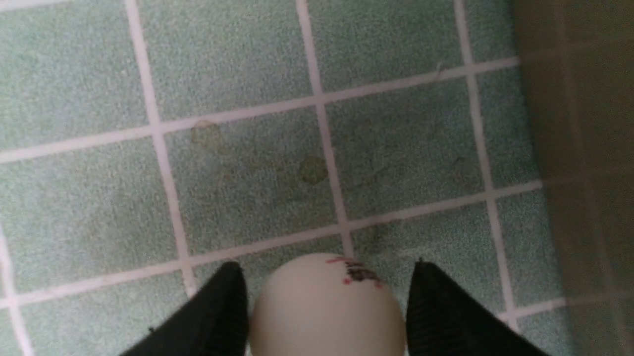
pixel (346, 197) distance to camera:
138 mm
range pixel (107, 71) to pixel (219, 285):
70 mm
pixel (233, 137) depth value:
131 mm
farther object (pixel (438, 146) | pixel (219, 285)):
pixel (438, 146)
